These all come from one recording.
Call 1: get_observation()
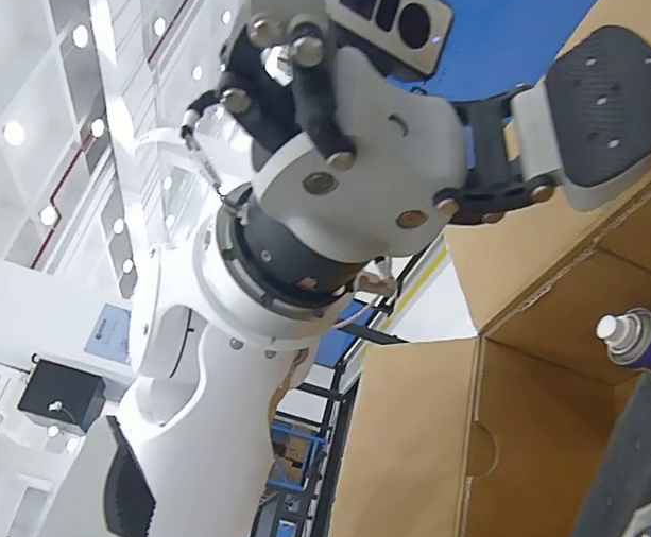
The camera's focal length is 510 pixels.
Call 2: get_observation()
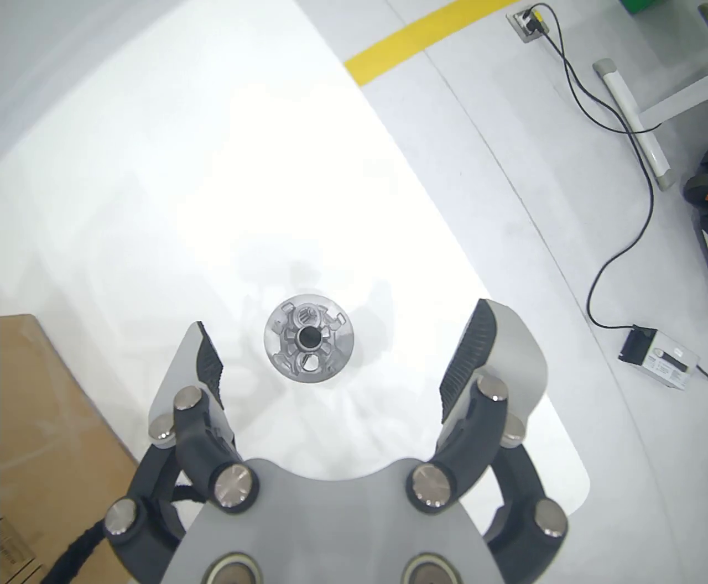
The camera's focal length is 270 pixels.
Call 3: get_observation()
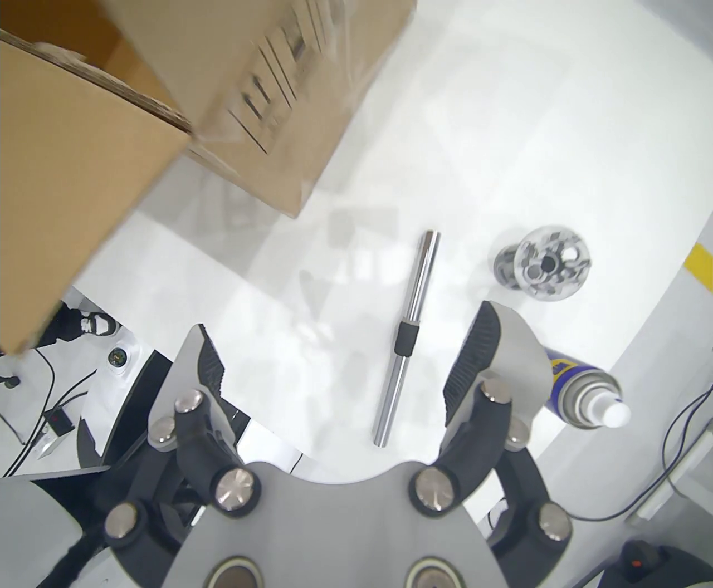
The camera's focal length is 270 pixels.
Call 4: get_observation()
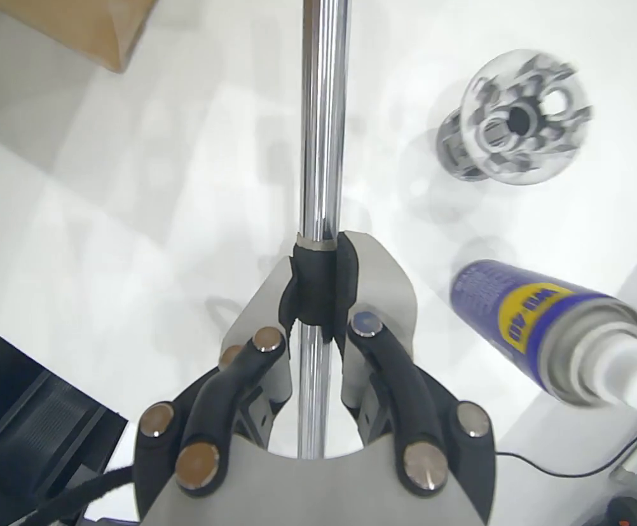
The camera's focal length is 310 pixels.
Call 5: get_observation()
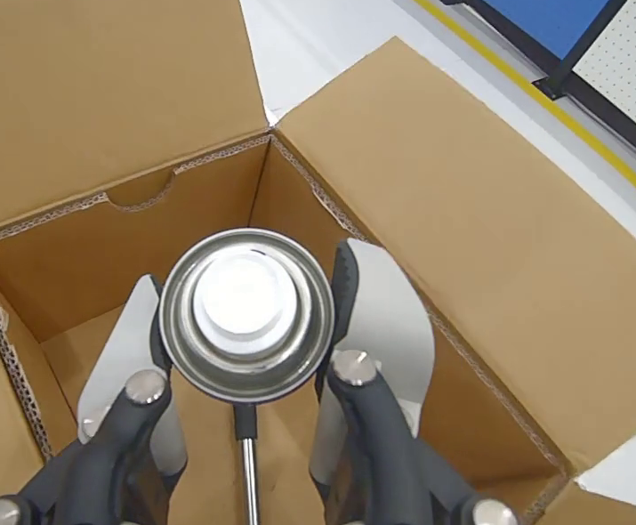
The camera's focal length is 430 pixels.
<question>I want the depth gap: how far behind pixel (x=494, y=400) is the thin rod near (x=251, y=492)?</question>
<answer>4.8 centimeters.</answer>
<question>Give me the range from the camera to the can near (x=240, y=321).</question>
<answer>9.2 centimeters.</answer>
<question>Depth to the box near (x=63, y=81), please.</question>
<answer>23.6 centimeters.</answer>
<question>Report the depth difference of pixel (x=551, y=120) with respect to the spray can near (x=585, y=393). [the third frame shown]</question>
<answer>7.2 centimeters.</answer>
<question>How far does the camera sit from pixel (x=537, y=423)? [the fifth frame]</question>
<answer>25.2 centimeters.</answer>
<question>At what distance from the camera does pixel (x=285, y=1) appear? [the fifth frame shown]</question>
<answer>191.3 centimeters.</answer>
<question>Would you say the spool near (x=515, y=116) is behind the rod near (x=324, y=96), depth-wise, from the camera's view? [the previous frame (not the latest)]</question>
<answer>Yes.</answer>
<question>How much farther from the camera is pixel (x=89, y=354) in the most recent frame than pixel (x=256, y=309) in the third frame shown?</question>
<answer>5.0 centimeters.</answer>
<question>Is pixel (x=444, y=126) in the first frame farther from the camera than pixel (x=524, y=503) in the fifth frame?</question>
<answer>No.</answer>
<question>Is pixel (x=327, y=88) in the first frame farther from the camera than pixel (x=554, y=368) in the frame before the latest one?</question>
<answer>Yes.</answer>
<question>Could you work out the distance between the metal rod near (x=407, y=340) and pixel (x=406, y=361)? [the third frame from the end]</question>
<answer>2.3 centimeters.</answer>
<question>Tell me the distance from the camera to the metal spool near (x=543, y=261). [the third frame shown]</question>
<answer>20.6 centimeters.</answer>
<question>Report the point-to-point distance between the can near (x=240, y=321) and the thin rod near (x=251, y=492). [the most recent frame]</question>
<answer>28.2 centimeters.</answer>
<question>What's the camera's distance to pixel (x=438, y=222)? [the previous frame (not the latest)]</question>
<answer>19.3 centimeters.</answer>
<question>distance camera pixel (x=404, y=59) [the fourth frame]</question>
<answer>17.5 centimeters.</answer>
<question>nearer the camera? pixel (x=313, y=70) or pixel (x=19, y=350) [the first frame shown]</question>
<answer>Pixel (x=313, y=70).</answer>
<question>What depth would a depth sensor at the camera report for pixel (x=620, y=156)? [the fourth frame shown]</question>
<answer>17.5 centimeters.</answer>
